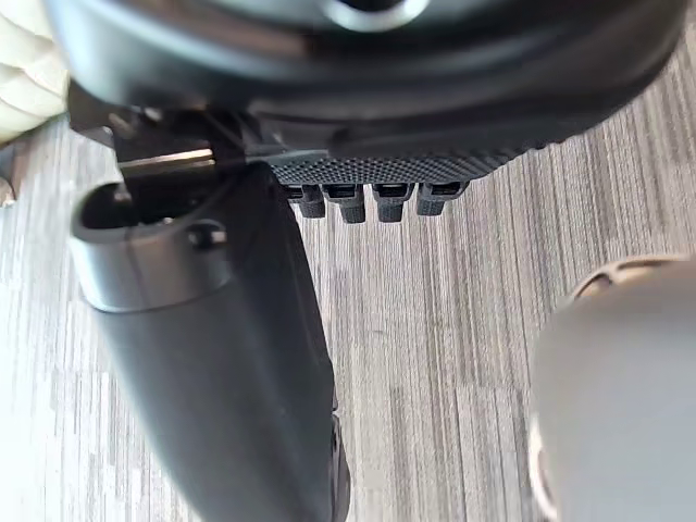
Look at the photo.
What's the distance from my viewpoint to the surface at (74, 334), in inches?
39.9 inches
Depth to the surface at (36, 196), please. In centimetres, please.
120.7 centimetres
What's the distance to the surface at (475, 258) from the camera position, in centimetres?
58.7 centimetres
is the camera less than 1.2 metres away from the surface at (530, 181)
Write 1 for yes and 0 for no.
1
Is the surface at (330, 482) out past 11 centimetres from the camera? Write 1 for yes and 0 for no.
0
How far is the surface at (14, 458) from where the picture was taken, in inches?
42.6 inches
